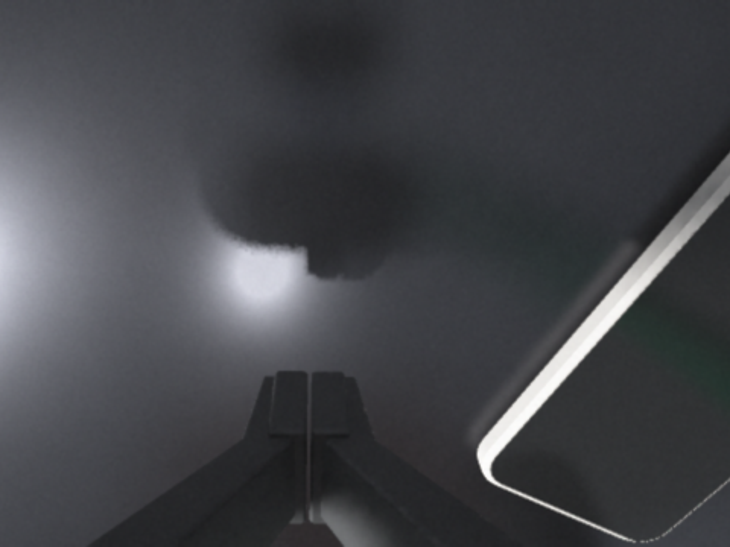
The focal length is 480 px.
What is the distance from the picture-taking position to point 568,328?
0.145m

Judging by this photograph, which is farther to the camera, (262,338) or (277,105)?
(262,338)

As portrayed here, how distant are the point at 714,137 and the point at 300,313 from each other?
11.3 cm

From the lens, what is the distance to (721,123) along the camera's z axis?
0.124 metres

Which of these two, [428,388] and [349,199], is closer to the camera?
[349,199]

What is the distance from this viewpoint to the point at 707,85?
12.0 centimetres

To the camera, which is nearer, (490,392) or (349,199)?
(349,199)

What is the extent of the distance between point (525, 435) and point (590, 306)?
43 millimetres

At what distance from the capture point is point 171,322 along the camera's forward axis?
5.31 inches

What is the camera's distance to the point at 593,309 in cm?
14.3

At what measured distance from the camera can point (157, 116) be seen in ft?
0.368

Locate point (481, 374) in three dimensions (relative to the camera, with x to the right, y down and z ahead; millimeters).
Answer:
(35, 31, 149)

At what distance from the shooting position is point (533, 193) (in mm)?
128

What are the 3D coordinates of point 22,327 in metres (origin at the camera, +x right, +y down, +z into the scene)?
(-0.100, 0.016, 0.132)

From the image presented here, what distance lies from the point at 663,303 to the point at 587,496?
0.229 ft

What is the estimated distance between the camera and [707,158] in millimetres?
127

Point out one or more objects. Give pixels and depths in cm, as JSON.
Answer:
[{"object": "phone", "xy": [680, 351], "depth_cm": 14.1}]

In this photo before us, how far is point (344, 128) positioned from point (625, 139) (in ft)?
0.226
